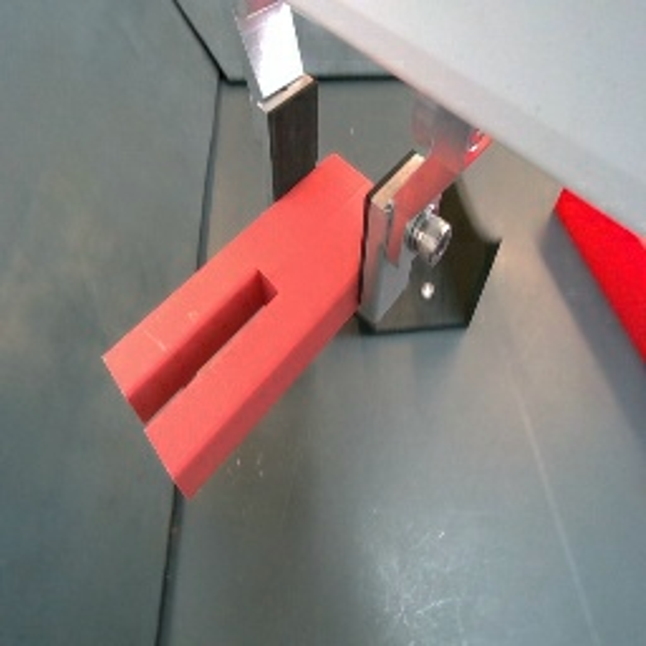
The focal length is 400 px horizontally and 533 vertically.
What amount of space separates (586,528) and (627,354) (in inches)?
4.84

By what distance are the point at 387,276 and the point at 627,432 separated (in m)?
0.259

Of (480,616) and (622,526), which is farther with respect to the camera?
(622,526)

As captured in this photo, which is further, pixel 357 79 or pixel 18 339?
pixel 357 79

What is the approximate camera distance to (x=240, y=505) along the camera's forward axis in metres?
0.259

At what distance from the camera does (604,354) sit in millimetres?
309

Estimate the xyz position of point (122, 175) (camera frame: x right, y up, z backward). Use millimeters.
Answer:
(-156, 90, -316)

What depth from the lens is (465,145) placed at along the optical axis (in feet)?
0.328

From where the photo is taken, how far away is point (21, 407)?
0.209 m

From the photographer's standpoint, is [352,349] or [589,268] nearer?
[352,349]

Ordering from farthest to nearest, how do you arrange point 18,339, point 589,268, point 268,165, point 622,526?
point 589,268 → point 622,526 → point 18,339 → point 268,165

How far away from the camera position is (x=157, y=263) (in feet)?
1.019

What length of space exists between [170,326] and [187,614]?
166mm

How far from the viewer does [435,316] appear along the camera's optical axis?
31.7 centimetres

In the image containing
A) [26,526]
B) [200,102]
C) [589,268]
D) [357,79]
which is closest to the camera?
[26,526]

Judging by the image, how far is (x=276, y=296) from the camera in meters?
0.134

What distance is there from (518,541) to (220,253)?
0.753 ft

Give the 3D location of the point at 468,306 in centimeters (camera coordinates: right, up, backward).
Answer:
(11.9, 1.0, -30.7)

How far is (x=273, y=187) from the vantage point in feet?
0.504

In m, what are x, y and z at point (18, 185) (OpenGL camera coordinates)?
(-0.192, 0.067, -0.252)

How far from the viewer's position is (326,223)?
14.8 centimetres

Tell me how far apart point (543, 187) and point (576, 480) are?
23.4 centimetres

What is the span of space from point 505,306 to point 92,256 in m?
0.323
